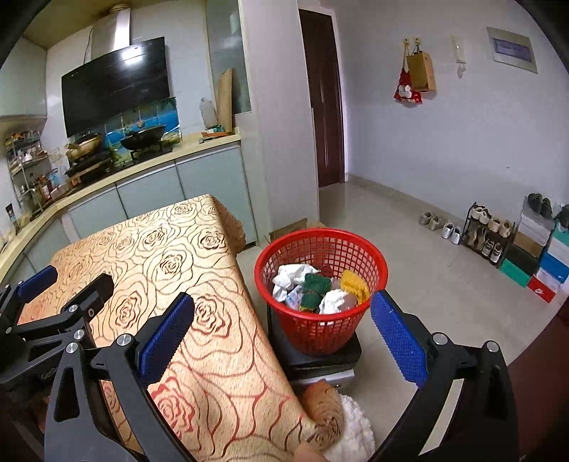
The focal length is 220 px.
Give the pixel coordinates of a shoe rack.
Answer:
(487,231)

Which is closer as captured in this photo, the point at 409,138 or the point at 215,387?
the point at 215,387

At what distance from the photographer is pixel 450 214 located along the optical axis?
1.456 m

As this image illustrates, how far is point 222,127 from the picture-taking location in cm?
115.8

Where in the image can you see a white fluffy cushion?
(351, 429)

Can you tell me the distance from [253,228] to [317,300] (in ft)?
3.754

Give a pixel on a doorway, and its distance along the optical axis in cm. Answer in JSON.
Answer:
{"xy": [322, 99], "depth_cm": 188.5}

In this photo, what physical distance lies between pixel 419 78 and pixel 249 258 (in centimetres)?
186.8

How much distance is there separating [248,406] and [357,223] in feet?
5.387

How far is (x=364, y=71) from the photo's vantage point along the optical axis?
157.5 cm

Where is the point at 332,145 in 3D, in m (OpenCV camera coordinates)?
(0.535, -0.948, 2.188)

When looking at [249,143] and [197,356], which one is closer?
[197,356]

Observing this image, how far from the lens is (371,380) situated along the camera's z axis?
65.8cm

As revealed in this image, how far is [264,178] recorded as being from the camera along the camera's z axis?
104.9 cm

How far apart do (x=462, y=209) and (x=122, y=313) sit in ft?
6.714

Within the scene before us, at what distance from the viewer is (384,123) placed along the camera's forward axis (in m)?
1.719

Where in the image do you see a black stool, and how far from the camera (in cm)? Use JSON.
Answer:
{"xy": [320, 359], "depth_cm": 36.8}

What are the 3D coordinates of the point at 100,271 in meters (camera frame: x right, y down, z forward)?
(-0.401, 0.084, 0.353)

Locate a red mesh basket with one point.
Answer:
(322, 313)

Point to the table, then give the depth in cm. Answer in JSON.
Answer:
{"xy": [170, 269], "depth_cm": 34.4}

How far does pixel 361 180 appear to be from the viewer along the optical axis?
2.280 metres

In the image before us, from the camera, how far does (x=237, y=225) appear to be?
2.482 ft

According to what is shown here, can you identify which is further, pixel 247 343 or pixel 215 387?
pixel 247 343
